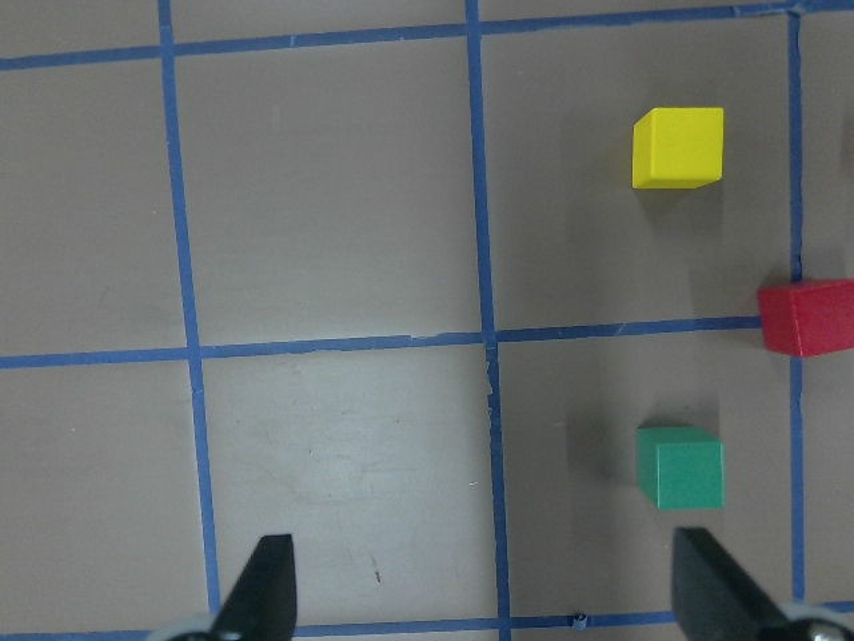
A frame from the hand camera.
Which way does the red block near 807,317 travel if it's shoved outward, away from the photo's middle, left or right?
right
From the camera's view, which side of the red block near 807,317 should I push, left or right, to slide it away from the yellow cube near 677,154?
left
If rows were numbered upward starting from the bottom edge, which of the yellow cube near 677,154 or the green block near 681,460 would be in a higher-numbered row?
the yellow cube
